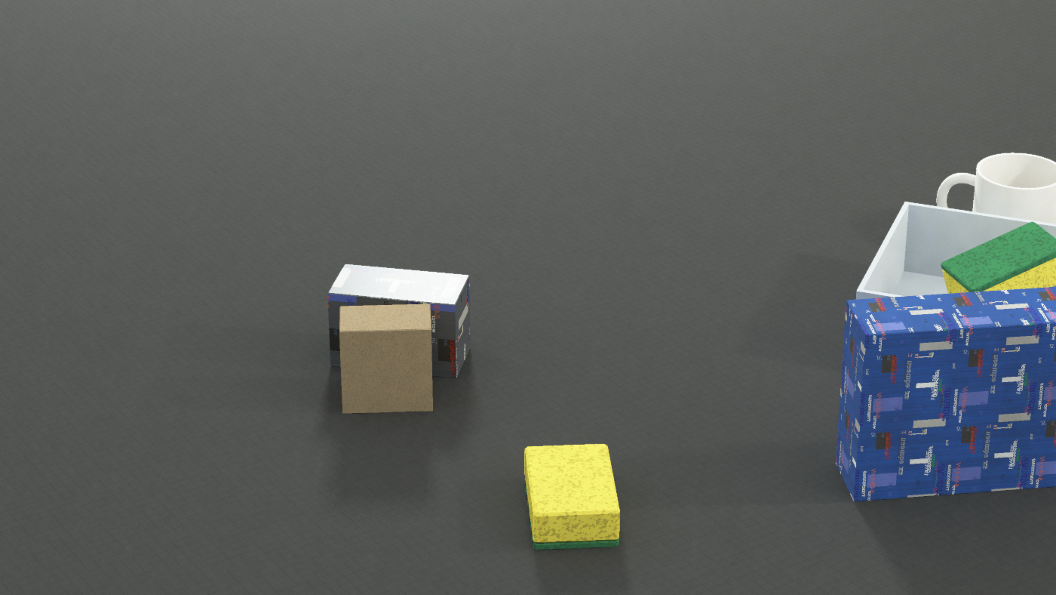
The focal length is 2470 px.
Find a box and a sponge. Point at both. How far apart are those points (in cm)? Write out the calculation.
Box: at (386, 359), depth ~ 215.2 cm
Sponge: at (1005, 263), depth ~ 223.6 cm
Offset across the image ~ 56.2 cm
Depth offset = 223.6 - 215.2 = 8.4 cm
Straight-line distance = sqrt(offset across the image**2 + depth offset**2) = sqrt(56.2**2 + 8.4**2) = 56.8 cm
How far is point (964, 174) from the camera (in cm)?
243.5
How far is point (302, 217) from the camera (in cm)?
253.1
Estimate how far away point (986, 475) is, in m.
2.051
